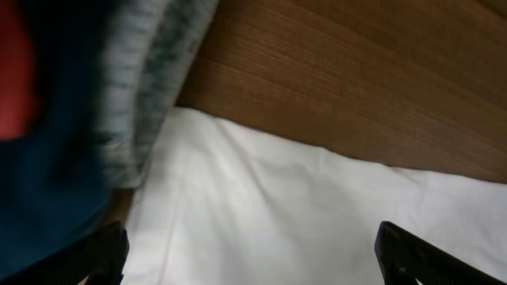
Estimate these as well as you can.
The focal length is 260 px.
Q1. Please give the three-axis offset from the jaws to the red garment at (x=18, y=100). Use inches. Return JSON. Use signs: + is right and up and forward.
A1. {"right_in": -3.3, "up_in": 1.8, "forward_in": 0.7}

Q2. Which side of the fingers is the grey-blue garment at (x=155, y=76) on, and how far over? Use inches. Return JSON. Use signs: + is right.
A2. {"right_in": -2.6}

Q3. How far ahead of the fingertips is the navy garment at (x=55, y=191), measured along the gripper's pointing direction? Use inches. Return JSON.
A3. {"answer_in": 1.0}

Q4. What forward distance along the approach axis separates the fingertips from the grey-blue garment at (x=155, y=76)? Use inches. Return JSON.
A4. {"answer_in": 4.2}

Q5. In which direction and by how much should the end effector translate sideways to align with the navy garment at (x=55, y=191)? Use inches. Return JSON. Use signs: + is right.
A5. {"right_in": -3.6}

